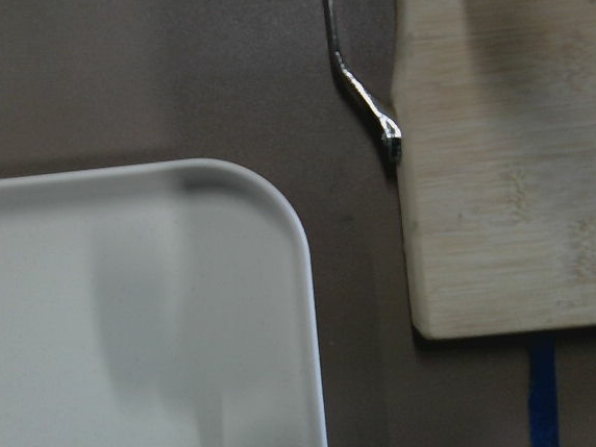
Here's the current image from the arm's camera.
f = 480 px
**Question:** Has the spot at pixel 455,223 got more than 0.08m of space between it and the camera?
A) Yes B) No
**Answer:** A)

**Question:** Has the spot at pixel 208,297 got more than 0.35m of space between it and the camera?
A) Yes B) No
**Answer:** B)

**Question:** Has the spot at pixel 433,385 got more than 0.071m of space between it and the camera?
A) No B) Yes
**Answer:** B)

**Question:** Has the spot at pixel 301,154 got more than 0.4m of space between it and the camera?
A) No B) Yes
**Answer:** A)

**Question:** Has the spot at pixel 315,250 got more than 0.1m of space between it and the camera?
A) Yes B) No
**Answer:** A)

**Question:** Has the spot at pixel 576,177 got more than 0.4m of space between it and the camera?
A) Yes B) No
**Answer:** B)

